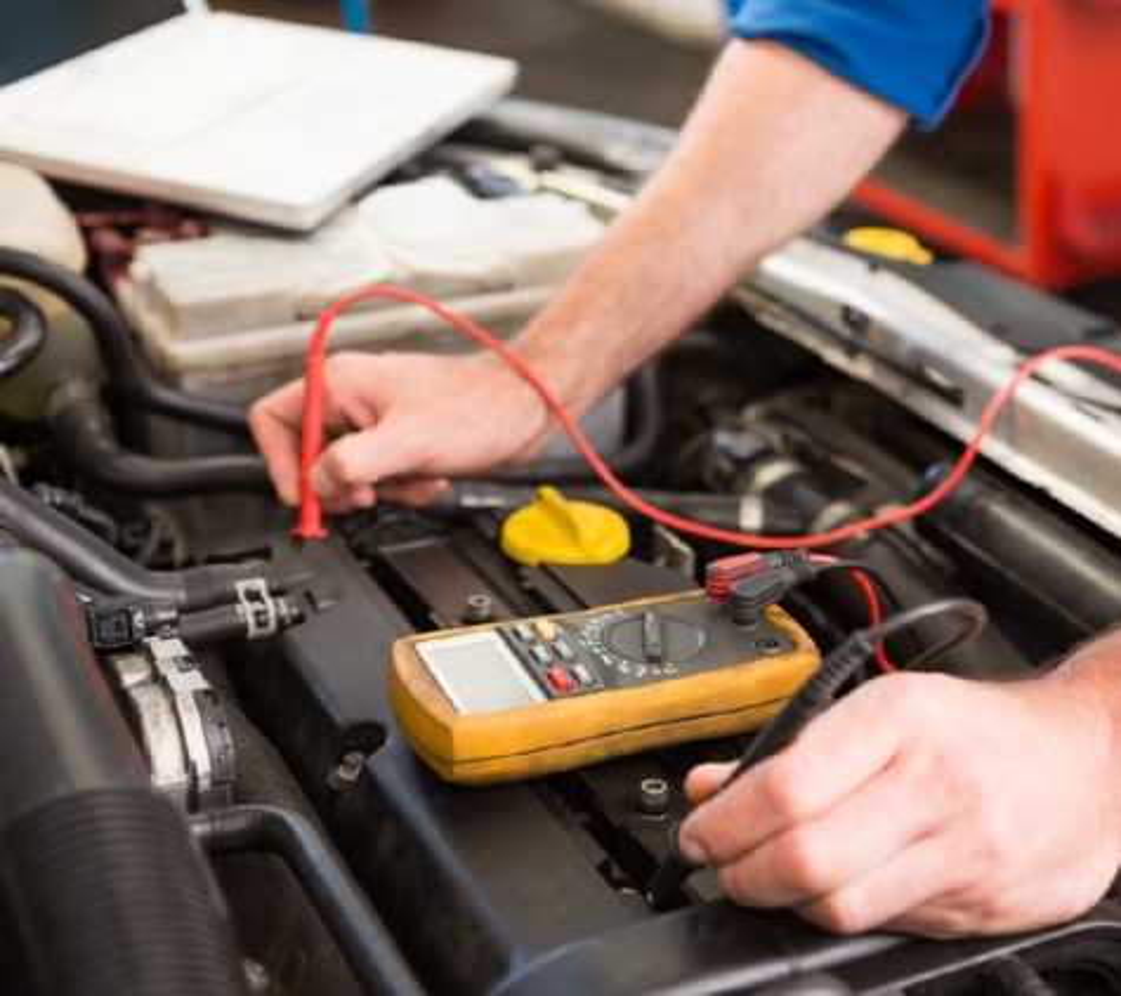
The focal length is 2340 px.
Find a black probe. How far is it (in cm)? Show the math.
Position in the image: (808, 711)
Edge pixels: (647, 886), (971, 600)
Size in pixels = √((971 − 647)² + (886 − 600)²) = 432 px
Physical size ≈ 15.2 cm
Depth = focal length × physical size ÷ size in pixels = 2340 × 15.2 ÷ 432 = 82.3 cm
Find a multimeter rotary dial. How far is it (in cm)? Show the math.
Position in the image: (654, 638)
Edge pixels: (605, 636), (704, 640)
Size in pixels = √((704 − 605)² + (640 − 636)²) = 99 px
Physical size ≈ 4.1 cm
Depth = focal length × physical size ÷ size in pixels = 2340 × 4.1 ÷ 99 = 96.9 cm
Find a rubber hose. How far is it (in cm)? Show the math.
Position in the image: (140, 468)
Edge pixels: (48, 421), (270, 492)
Size in pixels = √((270 − 48)² + (492 − 421)²) = 233 px
Physical size ≈ 11.6 cm
Depth = focal length × physical size ÷ size in pixels = 2340 × 11.6 ÷ 233 = 116.5 cm
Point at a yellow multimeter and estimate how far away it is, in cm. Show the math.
Position in the image: (588, 687)
Edge pixels: (395, 711), (815, 654)
Size in pixels = √((815 − 395)² + (711 − 654)²) = 424 px
Physical size ≈ 17.2 cm
Depth = focal length × physical size ÷ size in pixels = 2340 × 17.2 ÷ 424 = 94.9 cm
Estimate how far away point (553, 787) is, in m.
0.950
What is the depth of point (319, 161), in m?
1.332
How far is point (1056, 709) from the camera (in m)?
0.900
